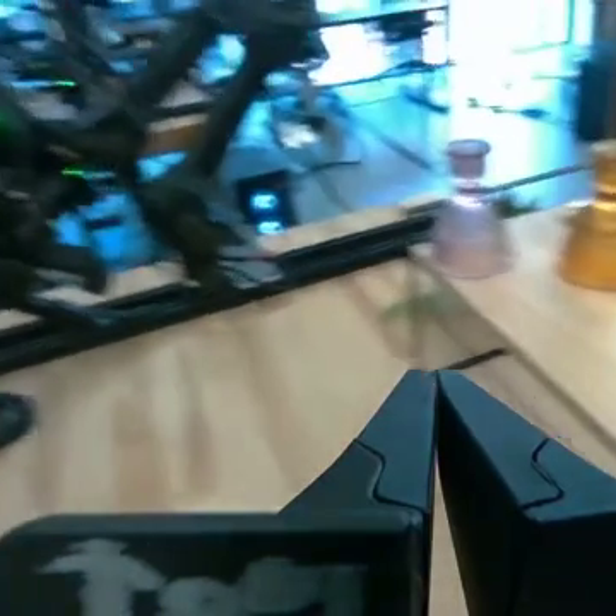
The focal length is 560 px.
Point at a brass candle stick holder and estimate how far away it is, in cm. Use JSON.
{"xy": [608, 264], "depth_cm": 38.8}
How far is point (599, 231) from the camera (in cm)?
38.9
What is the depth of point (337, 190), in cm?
336.9
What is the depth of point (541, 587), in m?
0.06
